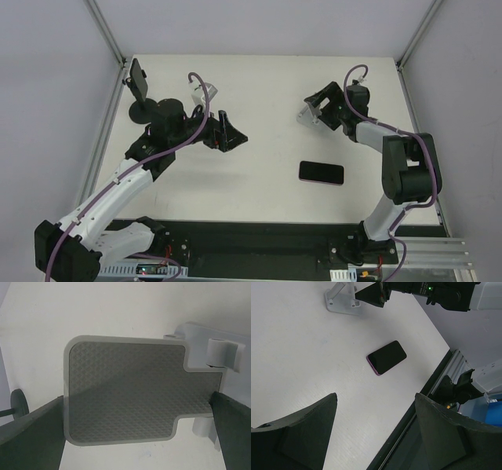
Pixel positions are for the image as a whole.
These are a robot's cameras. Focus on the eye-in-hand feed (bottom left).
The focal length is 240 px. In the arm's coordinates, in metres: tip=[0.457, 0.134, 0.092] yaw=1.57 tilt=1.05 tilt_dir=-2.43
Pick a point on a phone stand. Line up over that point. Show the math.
Phone stand: pixel (122, 391)
Going straight down, the gripper lands at: (141, 398)
Error right in the picture ≈ 0.003 m
Error up in the picture ≈ 0.007 m
Picture right, in the arm's axes = (cos(yaw), sin(yaw)) = (cos(1.57), sin(1.57)) = (0.001, 1.000)
Picture up, in the arm's axes = (-sin(yaw), cos(yaw)) = (-1.000, 0.001)
Move = error right × picture right + error up × picture up = 0.003 × (0.001, 1.000) + 0.007 × (-1.000, 0.001) = (-0.007, 0.003) m
Goal = tip + move = (0.457, 0.134) + (-0.007, 0.003) = (0.450, 0.137) m
Length of the move = √((-0.007)² + 0.003²) = 0.008 m
Already lined up (within 0.02 m)? 0.008 < 0.02, so yes
